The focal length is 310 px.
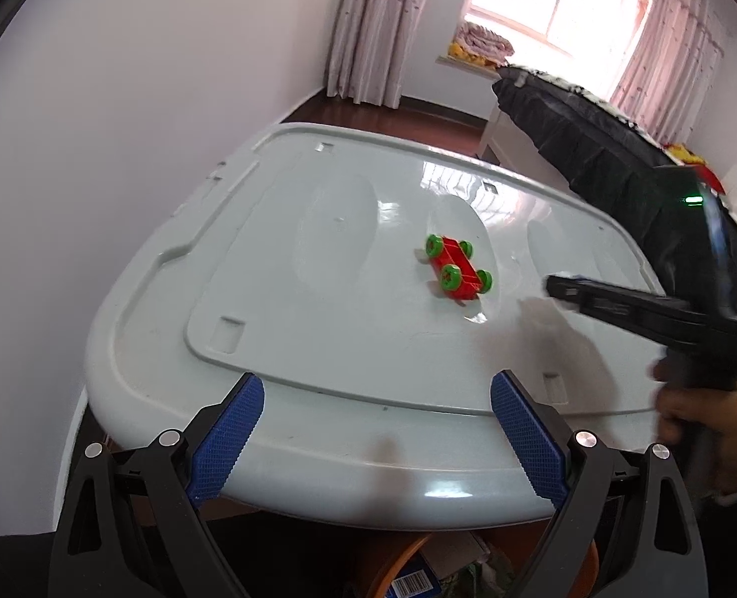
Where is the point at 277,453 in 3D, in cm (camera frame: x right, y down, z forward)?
(-4.6, 7.7, 13.5)

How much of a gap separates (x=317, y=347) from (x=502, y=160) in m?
1.318

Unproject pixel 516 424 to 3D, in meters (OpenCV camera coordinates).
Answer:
(0.047, 0.040, 0.084)

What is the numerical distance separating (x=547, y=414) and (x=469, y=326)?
14.2cm

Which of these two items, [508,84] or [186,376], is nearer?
[186,376]

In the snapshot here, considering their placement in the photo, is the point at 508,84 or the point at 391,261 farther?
the point at 508,84

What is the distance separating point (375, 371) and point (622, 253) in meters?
0.463

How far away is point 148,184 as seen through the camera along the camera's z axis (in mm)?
442

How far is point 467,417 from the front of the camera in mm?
168

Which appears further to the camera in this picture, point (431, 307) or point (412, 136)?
point (412, 136)

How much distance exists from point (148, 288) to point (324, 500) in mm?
182

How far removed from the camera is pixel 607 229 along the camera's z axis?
0.406 m

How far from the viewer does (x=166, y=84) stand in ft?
1.206

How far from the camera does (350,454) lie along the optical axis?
0.472 ft

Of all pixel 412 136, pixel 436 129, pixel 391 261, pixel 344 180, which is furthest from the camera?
pixel 436 129

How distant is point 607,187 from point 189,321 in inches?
29.82

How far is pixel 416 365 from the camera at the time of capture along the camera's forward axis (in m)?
0.186

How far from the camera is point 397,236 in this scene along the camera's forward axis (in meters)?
0.269

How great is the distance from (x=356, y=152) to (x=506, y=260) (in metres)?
0.235

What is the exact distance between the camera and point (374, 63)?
4.842 feet

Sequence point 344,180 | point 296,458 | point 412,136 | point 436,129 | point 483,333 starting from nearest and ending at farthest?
point 296,458
point 483,333
point 344,180
point 412,136
point 436,129

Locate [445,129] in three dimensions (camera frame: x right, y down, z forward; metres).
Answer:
(0.480, -1.070, 1.684)

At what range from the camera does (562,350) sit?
0.215 m
